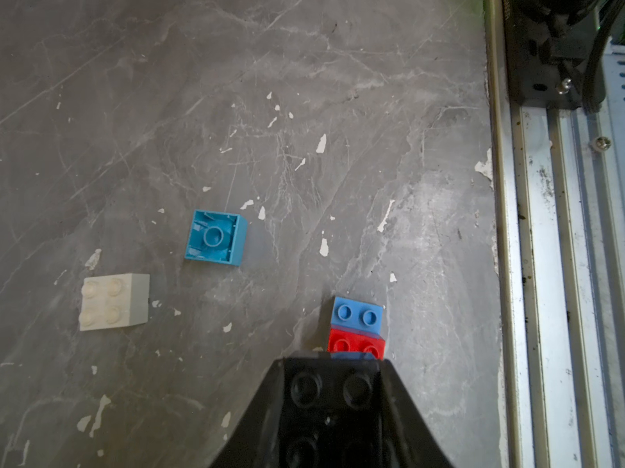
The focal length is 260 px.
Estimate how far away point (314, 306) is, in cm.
18.6
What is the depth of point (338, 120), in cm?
21.6
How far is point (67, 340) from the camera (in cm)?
18.3
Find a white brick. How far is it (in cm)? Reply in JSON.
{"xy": [116, 295], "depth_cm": 16.8}
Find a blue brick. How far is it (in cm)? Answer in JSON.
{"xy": [218, 229], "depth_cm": 17.7}
